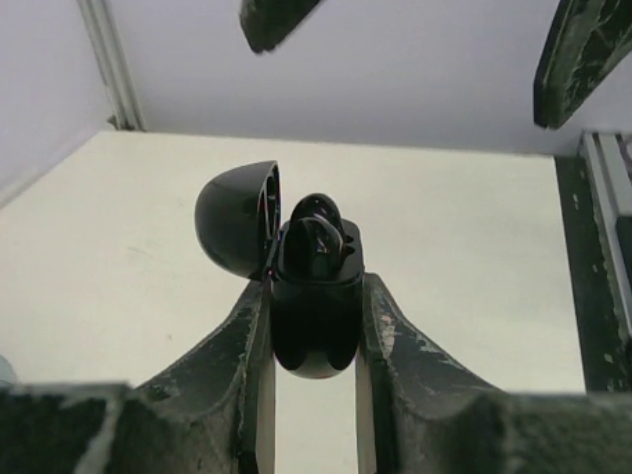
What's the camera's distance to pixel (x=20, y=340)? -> Approx. 52.0cm
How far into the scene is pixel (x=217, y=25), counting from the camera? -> Approx. 79.6cm
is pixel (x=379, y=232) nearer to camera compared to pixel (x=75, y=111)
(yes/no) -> Yes
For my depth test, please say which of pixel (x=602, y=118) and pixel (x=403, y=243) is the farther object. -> Pixel (x=602, y=118)
